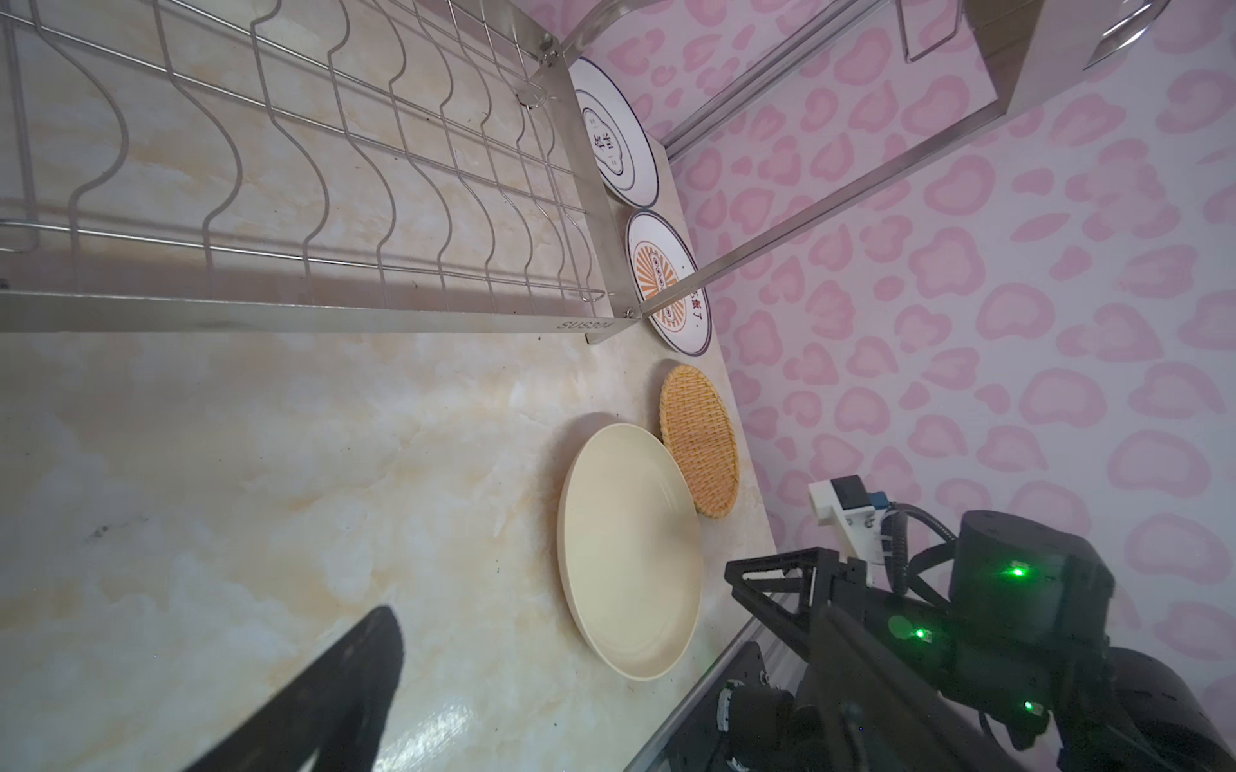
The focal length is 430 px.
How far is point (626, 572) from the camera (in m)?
0.39
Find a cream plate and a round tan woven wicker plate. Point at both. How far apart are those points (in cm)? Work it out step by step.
Cream plate: pixel (628, 526), depth: about 41.4 cm
Round tan woven wicker plate: pixel (697, 432), depth: about 55.5 cm
Difference across the image: about 12.0 cm
Depth difference = 55.5 - 41.4 = 14.1 cm
Distance = sqrt(difference across the image^2 + depth difference^2) = sqrt(12.0^2 + 14.1^2) = 18.5 cm
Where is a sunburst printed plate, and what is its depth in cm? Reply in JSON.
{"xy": [663, 261], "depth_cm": 62.6}
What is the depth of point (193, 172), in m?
0.23
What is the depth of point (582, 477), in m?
0.39
